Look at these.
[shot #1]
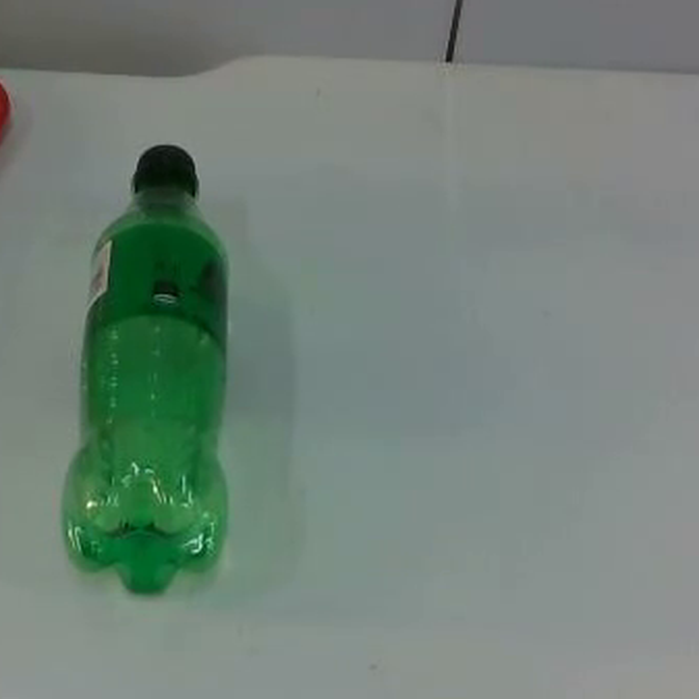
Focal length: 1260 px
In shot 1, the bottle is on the left.
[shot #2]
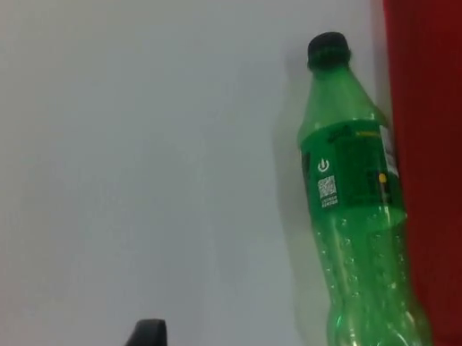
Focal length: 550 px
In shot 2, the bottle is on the right.
